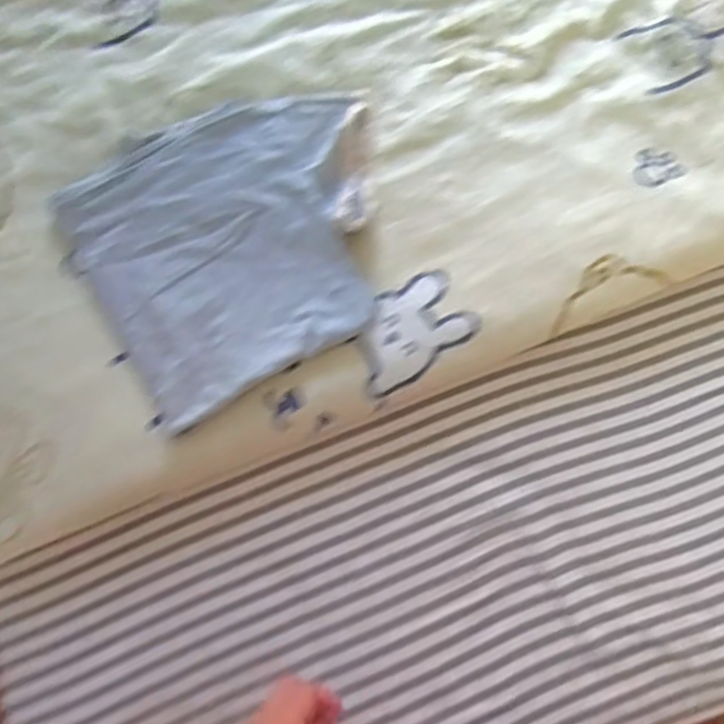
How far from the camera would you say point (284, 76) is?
0.670 meters

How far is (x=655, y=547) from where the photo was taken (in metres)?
0.635

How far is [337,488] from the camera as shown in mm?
670

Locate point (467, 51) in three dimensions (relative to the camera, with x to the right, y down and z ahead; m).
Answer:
(0.116, -0.343, 0.655)

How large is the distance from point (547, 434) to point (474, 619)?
186mm

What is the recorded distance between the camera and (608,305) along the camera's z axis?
61.6 centimetres

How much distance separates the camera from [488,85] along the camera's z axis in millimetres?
646

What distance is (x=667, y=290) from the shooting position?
61.5cm

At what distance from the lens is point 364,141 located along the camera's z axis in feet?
2.140

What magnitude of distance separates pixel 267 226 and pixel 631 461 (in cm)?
43.8

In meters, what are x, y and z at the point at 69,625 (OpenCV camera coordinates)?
(-0.262, 0.234, 0.683)

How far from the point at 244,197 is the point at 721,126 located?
49.9cm

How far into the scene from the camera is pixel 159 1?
69.6 cm

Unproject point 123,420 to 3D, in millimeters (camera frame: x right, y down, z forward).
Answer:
(-217, 48, 652)

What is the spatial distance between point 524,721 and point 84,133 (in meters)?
0.720

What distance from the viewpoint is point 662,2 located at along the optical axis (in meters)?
0.611

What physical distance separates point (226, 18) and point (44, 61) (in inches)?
7.88

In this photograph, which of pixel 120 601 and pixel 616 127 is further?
pixel 120 601

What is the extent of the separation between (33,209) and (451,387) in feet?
1.514

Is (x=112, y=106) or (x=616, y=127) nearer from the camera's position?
(x=616, y=127)
